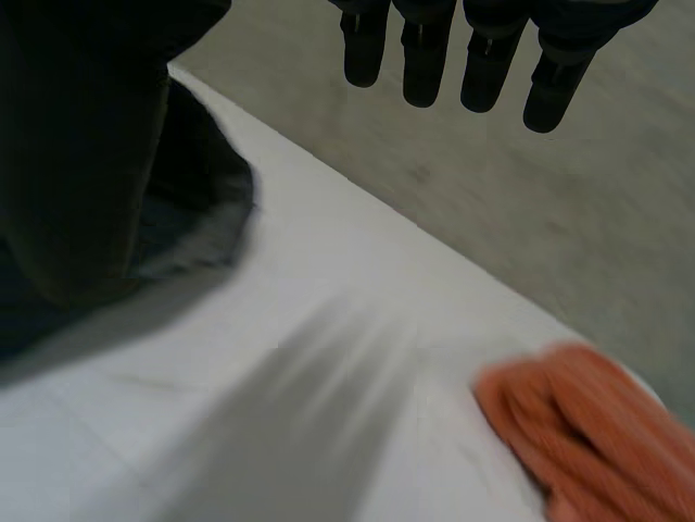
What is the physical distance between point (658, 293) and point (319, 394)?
51.5cm

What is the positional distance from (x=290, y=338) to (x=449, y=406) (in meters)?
0.133

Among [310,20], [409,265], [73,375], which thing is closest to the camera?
[73,375]

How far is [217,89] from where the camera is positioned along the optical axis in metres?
0.752

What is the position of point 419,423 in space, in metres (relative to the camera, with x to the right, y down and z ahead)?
(0.053, 0.116, 0.298)

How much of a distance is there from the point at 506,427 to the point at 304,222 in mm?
288

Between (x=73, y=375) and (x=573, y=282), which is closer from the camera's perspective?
(x=73, y=375)

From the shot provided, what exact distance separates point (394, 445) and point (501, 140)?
0.461m

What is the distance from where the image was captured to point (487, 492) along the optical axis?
0.276m

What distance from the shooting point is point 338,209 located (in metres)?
0.564

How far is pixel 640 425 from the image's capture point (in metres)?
0.295

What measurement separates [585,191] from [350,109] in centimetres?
35.6

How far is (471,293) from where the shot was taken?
54.2 centimetres

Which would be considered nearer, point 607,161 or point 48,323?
point 48,323

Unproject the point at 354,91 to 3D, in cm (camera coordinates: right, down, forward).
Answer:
(1.7, -25.3, 65.5)

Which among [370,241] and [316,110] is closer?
[370,241]

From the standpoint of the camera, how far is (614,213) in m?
0.555

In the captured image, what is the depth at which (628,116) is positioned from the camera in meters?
0.521

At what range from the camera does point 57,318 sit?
0.771ft

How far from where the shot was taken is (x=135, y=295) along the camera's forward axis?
10.80 inches

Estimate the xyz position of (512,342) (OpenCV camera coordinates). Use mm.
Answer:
(188, 95, 478)

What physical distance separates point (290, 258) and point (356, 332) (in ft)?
0.325

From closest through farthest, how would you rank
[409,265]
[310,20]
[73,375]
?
[73,375] → [409,265] → [310,20]
